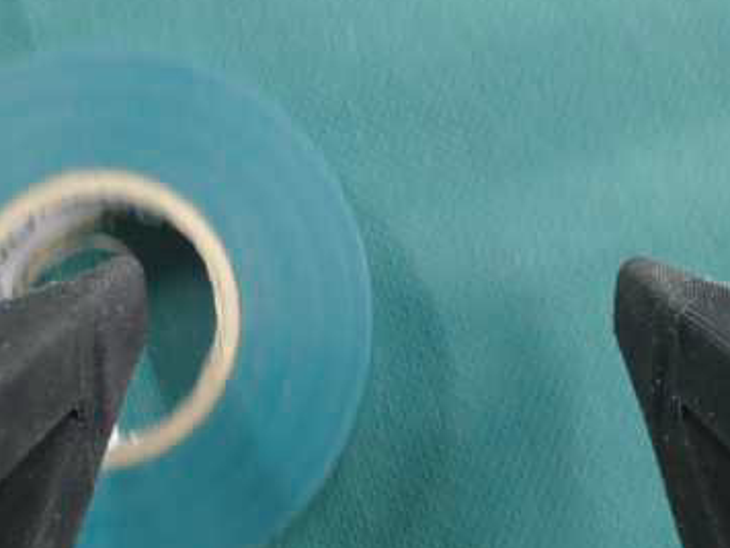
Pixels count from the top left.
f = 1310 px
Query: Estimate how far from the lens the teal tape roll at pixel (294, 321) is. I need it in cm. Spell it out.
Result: Seventeen centimetres.
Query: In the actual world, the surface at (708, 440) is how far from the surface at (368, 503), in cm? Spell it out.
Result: Six centimetres.
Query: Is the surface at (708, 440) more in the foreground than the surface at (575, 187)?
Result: Yes.
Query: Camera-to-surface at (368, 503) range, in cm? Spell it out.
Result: Eighteen centimetres.
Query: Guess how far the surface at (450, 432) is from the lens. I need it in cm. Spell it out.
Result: Eighteen centimetres.
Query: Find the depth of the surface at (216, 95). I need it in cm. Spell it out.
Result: Seventeen centimetres.
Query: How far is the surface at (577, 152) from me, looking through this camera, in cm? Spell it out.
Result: Nineteen centimetres.
